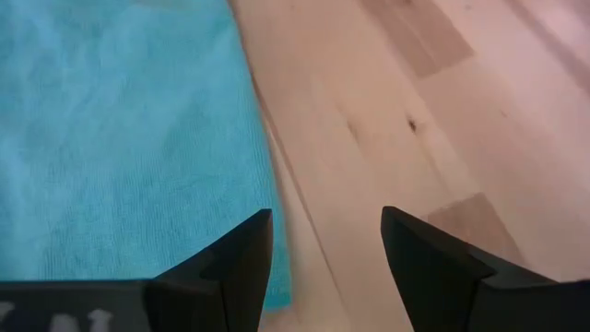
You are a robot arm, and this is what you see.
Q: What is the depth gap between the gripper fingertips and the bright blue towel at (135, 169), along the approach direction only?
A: 3 in.
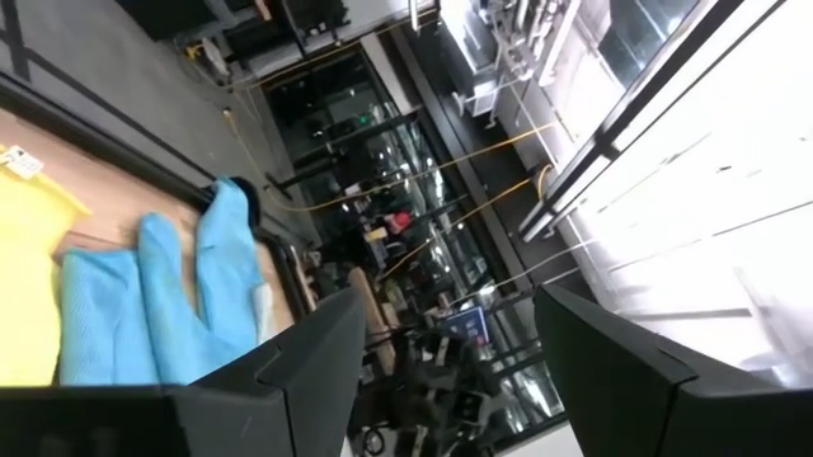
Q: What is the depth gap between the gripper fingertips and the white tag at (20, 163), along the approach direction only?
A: 8 in.
